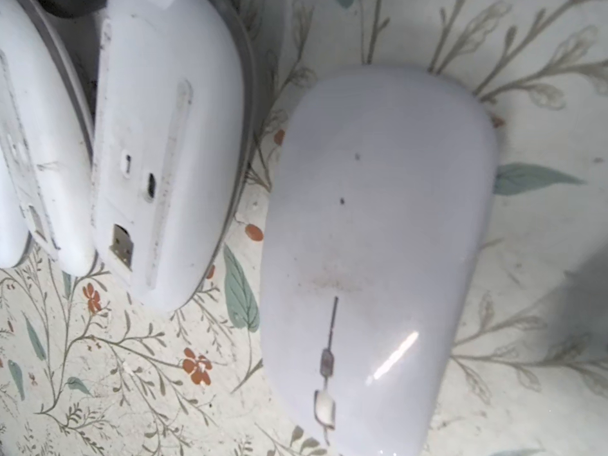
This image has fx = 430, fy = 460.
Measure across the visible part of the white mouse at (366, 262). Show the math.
Real size: about 5.5 cm
Edges: (265, 237), (466, 288)
Size in pixels = sqrt((466 - 265)^2 + (288 - 237)^2) = 207 px
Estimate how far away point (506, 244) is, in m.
0.11
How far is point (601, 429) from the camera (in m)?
0.11
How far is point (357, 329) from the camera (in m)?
0.11
